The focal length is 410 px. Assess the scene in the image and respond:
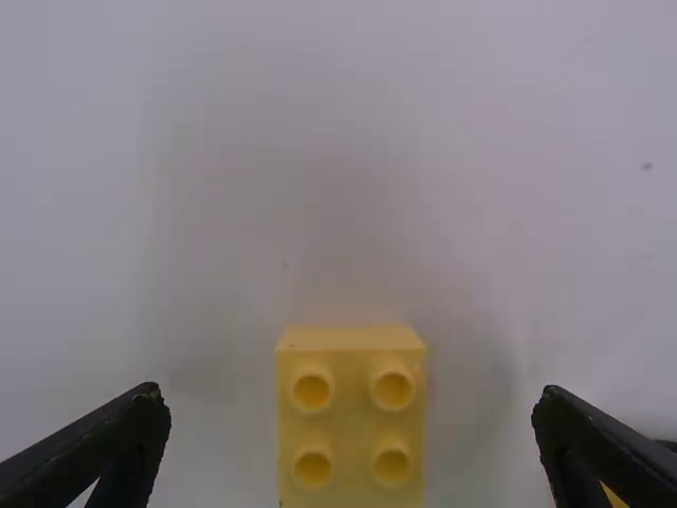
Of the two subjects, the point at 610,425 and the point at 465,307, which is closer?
the point at 610,425

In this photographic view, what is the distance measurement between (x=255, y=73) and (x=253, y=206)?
3.2 centimetres

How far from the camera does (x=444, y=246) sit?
10.5cm

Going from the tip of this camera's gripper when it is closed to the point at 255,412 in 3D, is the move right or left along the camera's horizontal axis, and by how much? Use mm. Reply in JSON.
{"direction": "left", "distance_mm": 24}

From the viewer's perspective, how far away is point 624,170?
10.6 cm

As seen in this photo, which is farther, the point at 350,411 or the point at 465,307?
the point at 465,307

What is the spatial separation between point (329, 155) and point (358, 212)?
0.016 meters

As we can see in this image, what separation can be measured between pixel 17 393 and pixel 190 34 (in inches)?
3.93

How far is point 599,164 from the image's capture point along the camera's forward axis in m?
0.105

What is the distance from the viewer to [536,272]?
0.107m

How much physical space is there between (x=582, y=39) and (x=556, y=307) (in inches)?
2.68

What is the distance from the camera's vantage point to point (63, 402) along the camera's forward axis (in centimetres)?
10.5

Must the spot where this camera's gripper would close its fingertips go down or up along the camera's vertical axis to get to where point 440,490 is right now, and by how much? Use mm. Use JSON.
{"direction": "down", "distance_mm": 29}

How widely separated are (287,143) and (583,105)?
2.97 inches

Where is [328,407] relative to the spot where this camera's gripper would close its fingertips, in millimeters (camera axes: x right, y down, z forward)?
(-4, -4, -10)

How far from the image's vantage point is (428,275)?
10.6cm

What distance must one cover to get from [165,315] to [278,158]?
0.049 meters

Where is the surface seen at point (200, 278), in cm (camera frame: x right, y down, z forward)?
(-3.7, 0.5, 10.4)

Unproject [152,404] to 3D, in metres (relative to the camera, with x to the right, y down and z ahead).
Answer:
(-0.042, 0.032, 0.088)

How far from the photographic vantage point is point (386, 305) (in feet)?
0.348

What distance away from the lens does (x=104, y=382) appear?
10.5cm

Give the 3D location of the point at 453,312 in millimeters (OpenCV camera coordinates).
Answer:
(27, 14, 107)

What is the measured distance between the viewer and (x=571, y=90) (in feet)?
0.339

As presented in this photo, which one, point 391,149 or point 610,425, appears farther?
point 391,149

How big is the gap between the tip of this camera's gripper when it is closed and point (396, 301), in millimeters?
29
